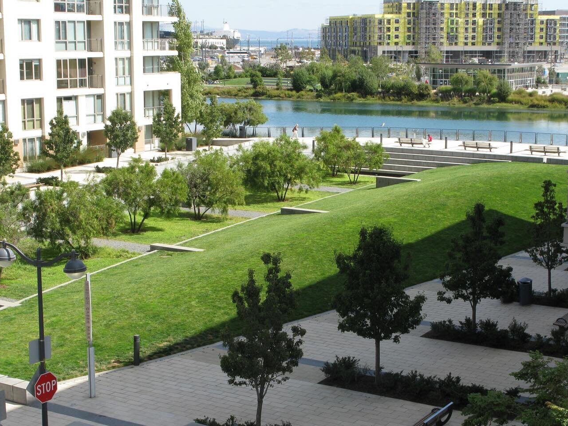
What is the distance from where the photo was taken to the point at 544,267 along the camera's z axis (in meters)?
18.5

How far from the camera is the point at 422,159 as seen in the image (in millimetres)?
39627

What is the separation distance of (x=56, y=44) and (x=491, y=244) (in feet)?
108

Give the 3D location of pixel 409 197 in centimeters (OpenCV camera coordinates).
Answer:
(425, -53, 2704)

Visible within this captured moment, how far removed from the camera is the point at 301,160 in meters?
33.1

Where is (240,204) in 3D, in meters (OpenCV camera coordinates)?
(-1.70, -0.32, 30.92)

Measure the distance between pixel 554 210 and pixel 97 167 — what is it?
91.3ft

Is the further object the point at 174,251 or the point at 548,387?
the point at 174,251

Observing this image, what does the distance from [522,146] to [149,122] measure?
2229 cm

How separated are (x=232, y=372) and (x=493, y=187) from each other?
19013mm

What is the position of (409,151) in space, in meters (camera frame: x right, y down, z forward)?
(6.35, -3.11, 40.34)

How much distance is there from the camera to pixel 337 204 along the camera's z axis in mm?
29998

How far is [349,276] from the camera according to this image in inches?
526

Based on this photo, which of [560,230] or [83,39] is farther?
[83,39]

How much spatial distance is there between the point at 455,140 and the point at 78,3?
75.8 feet

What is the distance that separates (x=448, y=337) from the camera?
1608 centimetres

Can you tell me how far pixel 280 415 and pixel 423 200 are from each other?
15.1 meters

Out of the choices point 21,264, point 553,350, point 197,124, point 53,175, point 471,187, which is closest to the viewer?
point 553,350

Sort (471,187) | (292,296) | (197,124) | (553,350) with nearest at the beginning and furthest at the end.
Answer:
(292,296), (553,350), (471,187), (197,124)

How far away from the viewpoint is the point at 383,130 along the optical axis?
2366 inches

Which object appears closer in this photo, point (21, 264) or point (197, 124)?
point (21, 264)

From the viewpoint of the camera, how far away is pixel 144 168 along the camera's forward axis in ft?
90.4

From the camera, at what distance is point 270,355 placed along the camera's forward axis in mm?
11163
